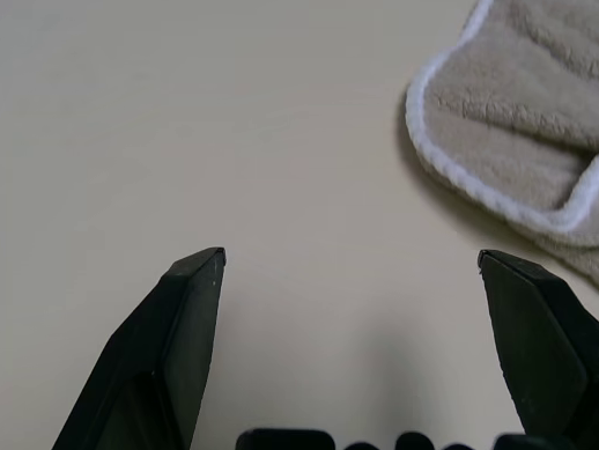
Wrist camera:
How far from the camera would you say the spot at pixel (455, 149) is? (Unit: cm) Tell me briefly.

24.0 cm from the camera.

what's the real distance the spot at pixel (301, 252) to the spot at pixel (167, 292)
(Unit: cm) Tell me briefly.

roughly 12.8 cm

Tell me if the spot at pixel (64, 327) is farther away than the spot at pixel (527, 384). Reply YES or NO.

YES

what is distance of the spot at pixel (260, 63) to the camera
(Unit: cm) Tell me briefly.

30.2 cm.

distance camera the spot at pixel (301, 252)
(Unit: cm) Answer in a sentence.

That's 22.0 cm.

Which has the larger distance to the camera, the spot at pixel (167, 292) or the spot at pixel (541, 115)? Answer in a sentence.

The spot at pixel (541, 115) is further.

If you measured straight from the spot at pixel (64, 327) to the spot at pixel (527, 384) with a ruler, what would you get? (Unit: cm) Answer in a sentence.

My estimate is 18.9 cm.

